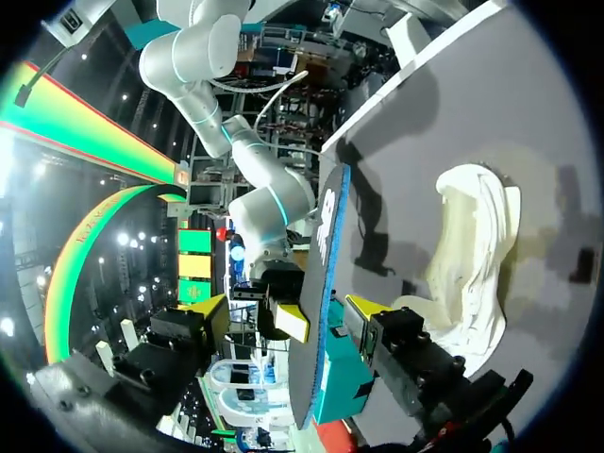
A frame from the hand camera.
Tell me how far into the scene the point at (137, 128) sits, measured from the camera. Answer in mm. 3557 mm from the camera.
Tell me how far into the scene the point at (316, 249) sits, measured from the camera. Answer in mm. 161 mm from the camera.
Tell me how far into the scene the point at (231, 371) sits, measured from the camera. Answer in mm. 4404 mm from the camera.
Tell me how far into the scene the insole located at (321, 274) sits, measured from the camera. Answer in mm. 137 mm from the camera.
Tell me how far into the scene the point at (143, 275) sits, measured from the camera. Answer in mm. 4605 mm from the camera.
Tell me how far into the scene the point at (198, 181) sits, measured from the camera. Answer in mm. 2043 mm from the camera.
